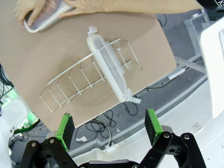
[request] Looking at this photo, is point (x=193, y=108) or point (x=86, y=108) farther from where the picture was taken?
[reply] Point (x=193, y=108)
[request] Say which is nearer to the lens: point (x=162, y=109) or point (x=135, y=29).
[reply] Point (x=135, y=29)
[request] Along the camera's depth axis, how much farther is point (x=61, y=86) than point (x=41, y=146)? Roughly is fine.
[reply] 13 inches
[request] distance from camera to point (x=13, y=34)? Roughly is fine.
[reply] 14 inches
[request] how far is it point (x=86, y=108) to point (x=193, y=108)
Roughly is fine.
[reply] 58 inches
